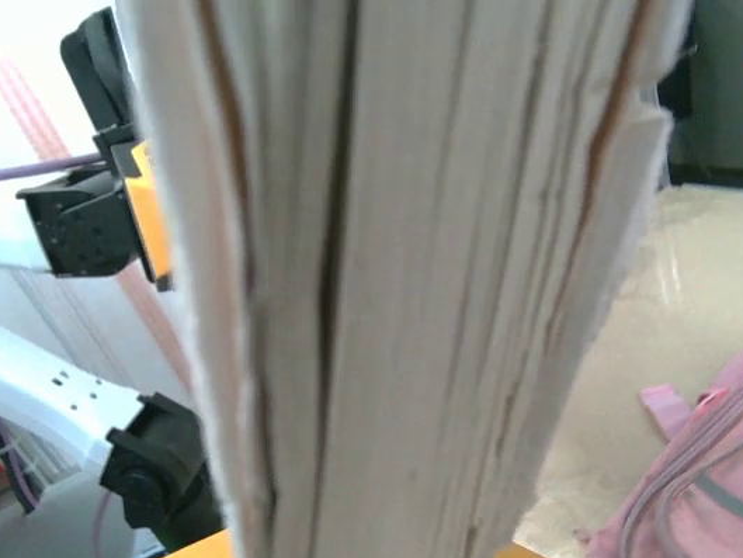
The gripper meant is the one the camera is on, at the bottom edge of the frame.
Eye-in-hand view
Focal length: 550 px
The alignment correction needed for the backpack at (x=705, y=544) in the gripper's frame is 7 inches to the right and 5 inches down.
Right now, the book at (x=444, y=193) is 3 inches from the gripper tips.
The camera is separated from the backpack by 10 inches.
